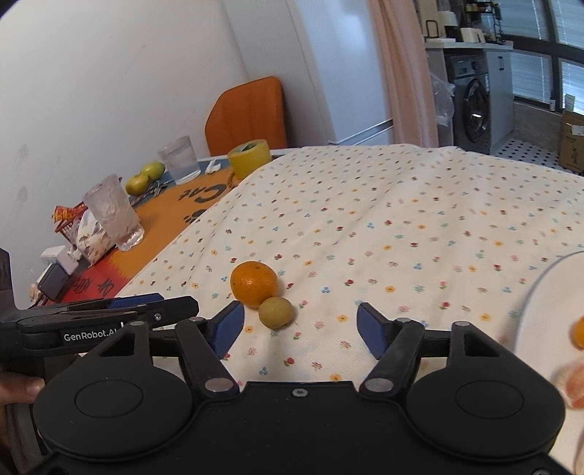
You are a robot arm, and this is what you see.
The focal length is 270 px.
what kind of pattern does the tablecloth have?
it's a pale cloth with small scattered flower-like spots all over it.
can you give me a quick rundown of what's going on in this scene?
a black gripper is reaching over a table where two round fruits sit close together, with a white plate of more fruit at the right edge. there are glasses and more fruit off to the left, and an orange chair and a front-loading washing machine in the background.
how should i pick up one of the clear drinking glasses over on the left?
grip it gently around the sides and keep it steady, since it could break if squeezed or knocked.
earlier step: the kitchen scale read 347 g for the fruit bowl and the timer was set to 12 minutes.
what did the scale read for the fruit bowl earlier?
the scale read 347 g.
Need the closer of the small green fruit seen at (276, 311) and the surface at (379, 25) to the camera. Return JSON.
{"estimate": "small green fruit seen at (276, 311)"}
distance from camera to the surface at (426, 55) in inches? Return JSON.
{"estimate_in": 34.7}
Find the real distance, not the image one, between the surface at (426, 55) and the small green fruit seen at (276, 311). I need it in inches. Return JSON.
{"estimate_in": 48.2}
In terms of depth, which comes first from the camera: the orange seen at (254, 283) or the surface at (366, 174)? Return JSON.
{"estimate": "orange seen at (254, 283)"}
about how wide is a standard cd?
about 12 cm across
